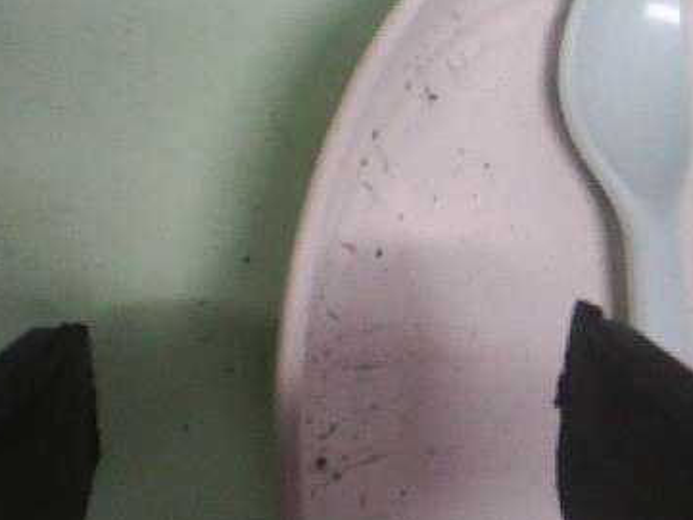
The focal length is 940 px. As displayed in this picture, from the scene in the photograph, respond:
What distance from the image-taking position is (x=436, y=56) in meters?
0.160

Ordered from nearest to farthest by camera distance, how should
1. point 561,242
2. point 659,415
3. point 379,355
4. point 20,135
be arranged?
1. point 659,415
2. point 20,135
3. point 379,355
4. point 561,242

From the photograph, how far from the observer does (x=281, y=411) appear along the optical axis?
0.394 ft

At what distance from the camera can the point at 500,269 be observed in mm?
169

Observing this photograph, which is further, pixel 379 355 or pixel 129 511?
pixel 379 355

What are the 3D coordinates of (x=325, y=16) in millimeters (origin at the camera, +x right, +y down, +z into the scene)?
(-4, -42, 158)

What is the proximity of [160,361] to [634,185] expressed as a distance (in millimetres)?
95

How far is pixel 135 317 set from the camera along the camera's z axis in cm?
13.6

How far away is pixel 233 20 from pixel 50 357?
68 millimetres

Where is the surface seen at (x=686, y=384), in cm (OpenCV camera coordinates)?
(3.4, 1.2, 9.7)

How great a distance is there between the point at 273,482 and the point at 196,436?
0.014m

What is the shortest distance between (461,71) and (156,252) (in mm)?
64

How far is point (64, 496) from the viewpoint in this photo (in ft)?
0.348

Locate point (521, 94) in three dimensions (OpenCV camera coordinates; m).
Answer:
(0.033, -0.031, 0.174)

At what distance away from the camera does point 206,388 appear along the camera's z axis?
140 millimetres

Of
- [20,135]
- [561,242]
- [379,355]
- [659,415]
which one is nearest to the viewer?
[659,415]

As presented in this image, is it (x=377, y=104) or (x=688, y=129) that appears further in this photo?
(x=688, y=129)

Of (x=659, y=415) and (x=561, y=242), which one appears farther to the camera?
(x=561, y=242)

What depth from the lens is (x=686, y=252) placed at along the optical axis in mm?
197

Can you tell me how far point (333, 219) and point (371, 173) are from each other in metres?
0.017

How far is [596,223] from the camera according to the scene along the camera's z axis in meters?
0.181

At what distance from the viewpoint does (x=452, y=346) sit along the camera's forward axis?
0.162 metres
